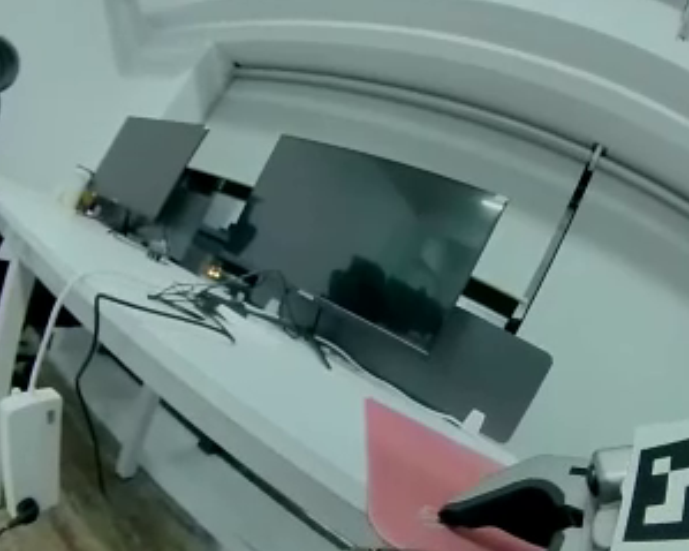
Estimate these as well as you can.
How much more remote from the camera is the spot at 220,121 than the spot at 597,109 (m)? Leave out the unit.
0.86
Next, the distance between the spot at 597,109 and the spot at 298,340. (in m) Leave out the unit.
1.13
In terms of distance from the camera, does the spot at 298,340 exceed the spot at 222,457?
No
